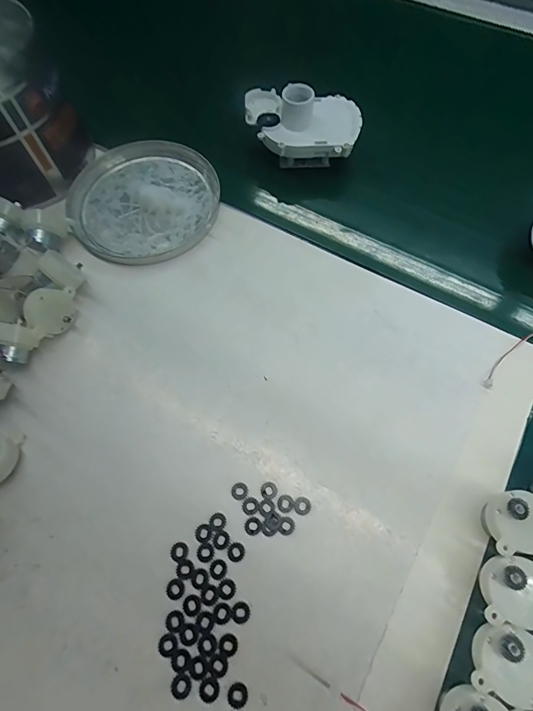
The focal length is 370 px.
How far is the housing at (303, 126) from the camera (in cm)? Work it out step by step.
Edge pixels: (245, 121), (362, 121)
Real span: about 10.6 cm
Span in the image = 362 - 245 = 117 px
Distance = focal length * real span / span in the image = 370 * 10.6 / 117 = 33.5 cm
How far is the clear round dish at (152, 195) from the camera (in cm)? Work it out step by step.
Edge pixels: (65, 203), (219, 203)
Real span: about 13.5 cm
Span in the image = 219 - 65 = 154 px
Distance = focal length * real span / span in the image = 370 * 13.5 / 154 = 32.4 cm
